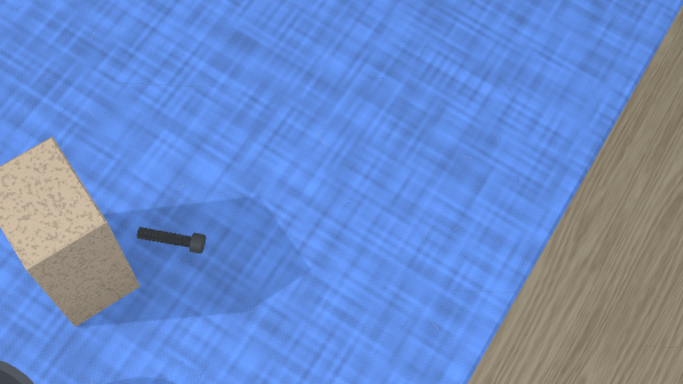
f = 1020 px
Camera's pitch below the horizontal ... 70 deg
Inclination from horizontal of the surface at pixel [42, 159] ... 0 deg
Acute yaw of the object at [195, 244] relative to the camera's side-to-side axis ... 10 deg
